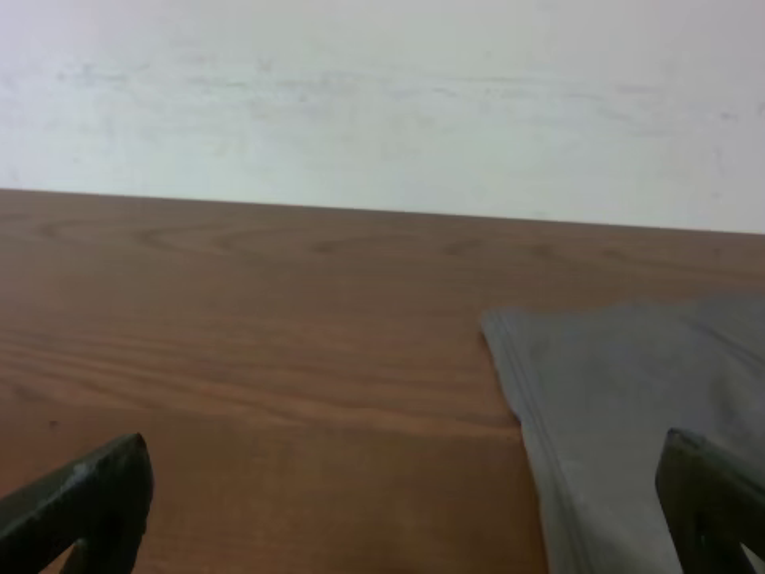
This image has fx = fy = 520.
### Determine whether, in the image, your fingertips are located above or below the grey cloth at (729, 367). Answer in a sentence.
In the image, the fingertips are below the grey cloth at (729, 367).

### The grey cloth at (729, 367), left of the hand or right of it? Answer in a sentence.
Aligning the TCP with the grey cloth at (729, 367) requires a shift to the right.

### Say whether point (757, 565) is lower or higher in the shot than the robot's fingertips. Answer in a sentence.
In the shot, point (757, 565) appears lower than the robot's fingertips.

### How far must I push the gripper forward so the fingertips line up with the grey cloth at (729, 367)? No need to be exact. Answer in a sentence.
Looking down the gripper's axis, the fingertips are behind the grey cloth at (729, 367) by 25 cm.

